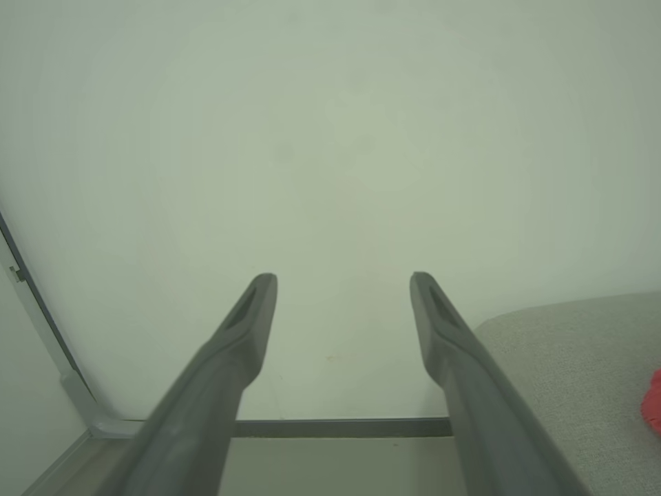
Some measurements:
[request] Where along the depth axis is pixel (625, 111), counting from the camera?
A: 70 cm
B: 43 cm
C: 113 cm
[reply] B
[request] Where along the depth axis is pixel (641, 281), counting from the camera?
A: 70 cm
B: 48 cm
[reply] B
[request] Where along the depth axis is pixel (54, 426), counting from the camera?
A: 41 cm
B: 77 cm
C: 279 cm
D: 147 cm
[reply] B
[request] Where along the depth axis is pixel (58, 100), counting from the camera?
A: 96 cm
B: 42 cm
C: 63 cm
[reply] C
[request] Where along the depth axis is pixel (73, 386), counting from the camera?
A: 22 cm
B: 82 cm
C: 43 cm
D: 157 cm
[reply] B
[request] Where along the depth axis is pixel (383, 348), counting from the camera?
A: 43 cm
B: 64 cm
[reply] B
[request] Estimate the camera's range to pixel (377, 163).
A: 115 cm
B: 54 cm
C: 25 cm
D: 248 cm
[reply] B
[request] Checking: how far is pixel (73, 386) from pixel (58, 100)?
A: 64 cm
B: 103 cm
C: 40 cm
[reply] A
